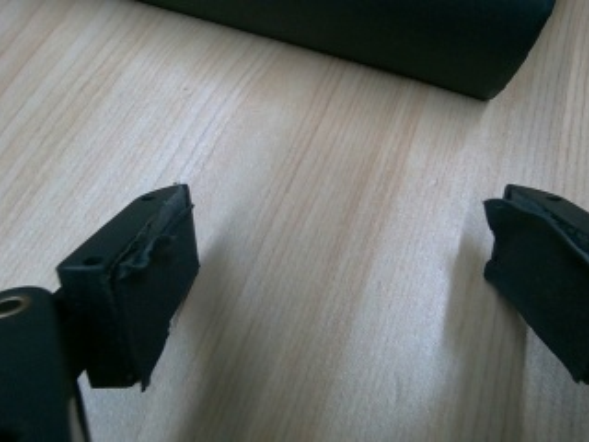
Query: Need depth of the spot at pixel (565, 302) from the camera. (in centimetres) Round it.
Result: About 7 centimetres.
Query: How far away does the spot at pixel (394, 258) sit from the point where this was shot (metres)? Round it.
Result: The camera is 0.10 metres from the spot at pixel (394, 258).
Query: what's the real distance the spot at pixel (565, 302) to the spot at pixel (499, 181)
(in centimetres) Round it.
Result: Straight line: 5 centimetres.
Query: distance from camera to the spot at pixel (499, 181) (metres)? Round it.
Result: 0.11 metres.
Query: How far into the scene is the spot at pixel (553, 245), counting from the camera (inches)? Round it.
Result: Roughly 3 inches from the viewpoint.
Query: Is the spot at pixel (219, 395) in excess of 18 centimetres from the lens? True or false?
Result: false
